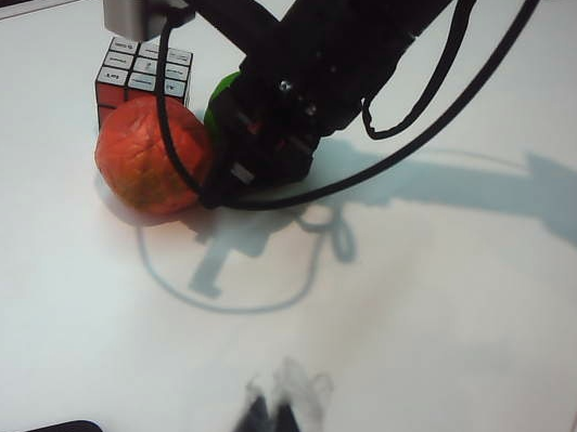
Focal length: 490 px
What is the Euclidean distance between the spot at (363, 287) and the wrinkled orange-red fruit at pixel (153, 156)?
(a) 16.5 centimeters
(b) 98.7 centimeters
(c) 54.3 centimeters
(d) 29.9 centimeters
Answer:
a
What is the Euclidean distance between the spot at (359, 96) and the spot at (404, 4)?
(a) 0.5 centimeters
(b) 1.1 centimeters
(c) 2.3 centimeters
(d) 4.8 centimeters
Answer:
d
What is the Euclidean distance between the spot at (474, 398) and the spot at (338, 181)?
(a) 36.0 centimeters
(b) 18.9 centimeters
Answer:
b
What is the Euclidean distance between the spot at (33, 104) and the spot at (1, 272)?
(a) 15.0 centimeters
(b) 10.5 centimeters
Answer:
a
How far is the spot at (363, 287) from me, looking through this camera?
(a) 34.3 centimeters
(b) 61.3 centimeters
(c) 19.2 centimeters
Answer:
a
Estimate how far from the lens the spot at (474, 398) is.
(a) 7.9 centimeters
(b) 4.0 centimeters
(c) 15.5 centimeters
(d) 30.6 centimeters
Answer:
d
